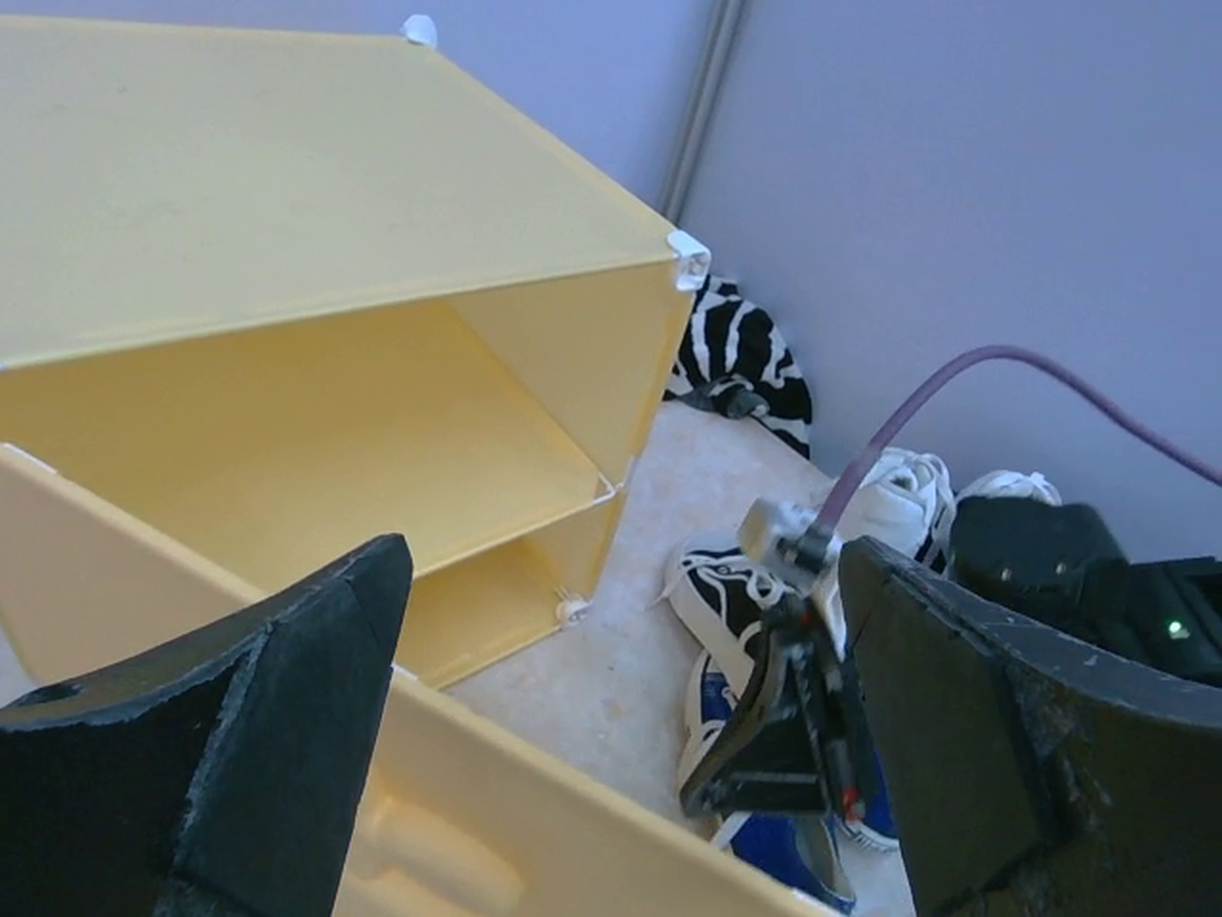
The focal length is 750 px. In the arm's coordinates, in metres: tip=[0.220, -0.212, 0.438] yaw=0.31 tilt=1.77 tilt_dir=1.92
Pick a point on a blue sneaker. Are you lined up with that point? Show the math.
Blue sneaker: pixel (787, 849)
Spot straight below the gripper: (569, 743)
Error right in the picture: about 0.186 m
Error up in the picture: about 0.120 m (measured parallel to the ground, though from here the point appears below the landing spot)
Picture right, in the arm's axes = (cos(yaw), sin(yaw)) = (cos(0.31), sin(0.31)) = (0.952, 0.305)
Picture up, in the arm's axes = (-sin(yaw), cos(yaw)) = (-0.305, 0.952)
Move = error right * picture right + error up * picture up = 0.186 * (0.952, 0.305) + 0.120 * (-0.305, 0.952) = (0.140, 0.171) m
Goal = tip + move = (0.220, -0.212) + (0.140, 0.171) = (0.360, -0.041) m
Distance to move = sqrt(0.140^2 + 0.171^2) = 0.221 m
Lined up (within 0.02 m)? 0.221 >= 0.02, so no
